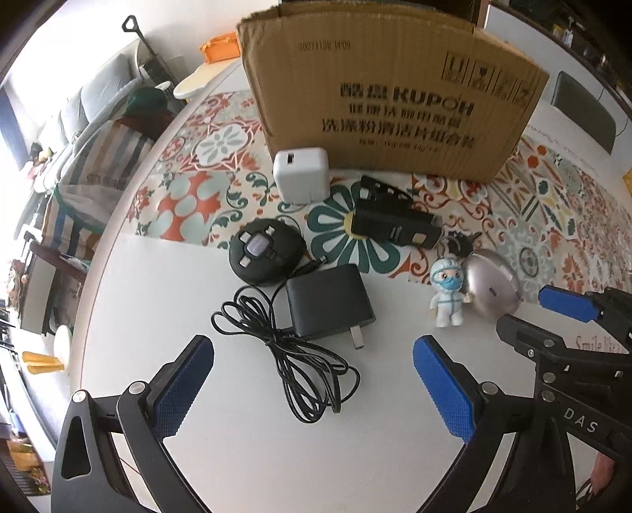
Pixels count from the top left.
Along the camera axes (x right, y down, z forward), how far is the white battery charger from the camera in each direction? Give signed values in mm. [-9, -77, 179]
